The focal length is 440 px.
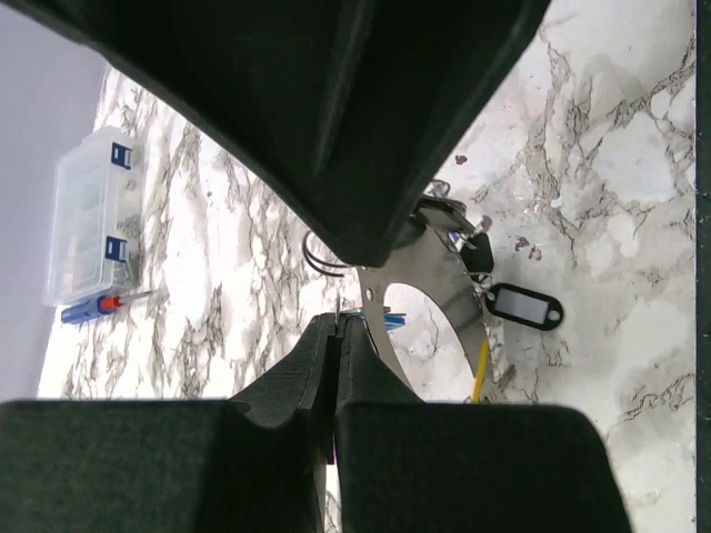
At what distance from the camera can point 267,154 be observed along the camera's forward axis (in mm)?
89

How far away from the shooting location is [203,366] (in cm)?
42.3

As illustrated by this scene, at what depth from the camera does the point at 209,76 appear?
0.075 meters

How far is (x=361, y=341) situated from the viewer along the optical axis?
11.5 cm

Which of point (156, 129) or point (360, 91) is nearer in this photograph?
point (360, 91)

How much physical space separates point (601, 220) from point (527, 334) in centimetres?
8.4

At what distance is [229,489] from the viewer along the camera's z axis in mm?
37

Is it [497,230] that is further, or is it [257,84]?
[497,230]

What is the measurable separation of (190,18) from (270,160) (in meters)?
0.029

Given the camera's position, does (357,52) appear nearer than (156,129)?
Yes

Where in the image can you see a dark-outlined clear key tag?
[526, 305]

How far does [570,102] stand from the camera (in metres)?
0.287

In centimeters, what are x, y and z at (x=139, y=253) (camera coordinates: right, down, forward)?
(-26.1, -2.2, 51.5)

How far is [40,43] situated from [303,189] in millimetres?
710

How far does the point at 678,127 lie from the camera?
0.830ft

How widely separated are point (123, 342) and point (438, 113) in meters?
0.518

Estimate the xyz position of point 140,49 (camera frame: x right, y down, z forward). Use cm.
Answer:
(-3.3, -3.4, 6.5)

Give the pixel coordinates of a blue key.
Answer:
[391,320]

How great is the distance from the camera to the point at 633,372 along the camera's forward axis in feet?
0.798
